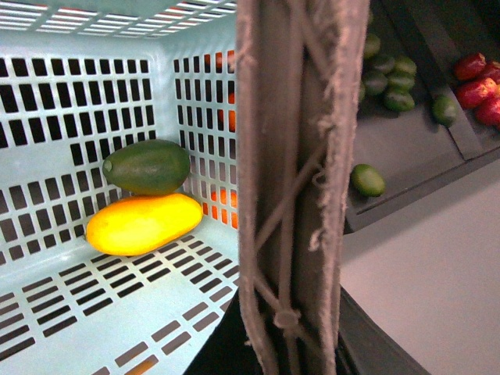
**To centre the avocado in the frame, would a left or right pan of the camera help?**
Left

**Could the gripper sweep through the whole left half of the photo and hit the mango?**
Yes

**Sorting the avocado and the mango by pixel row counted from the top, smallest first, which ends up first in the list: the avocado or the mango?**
The avocado

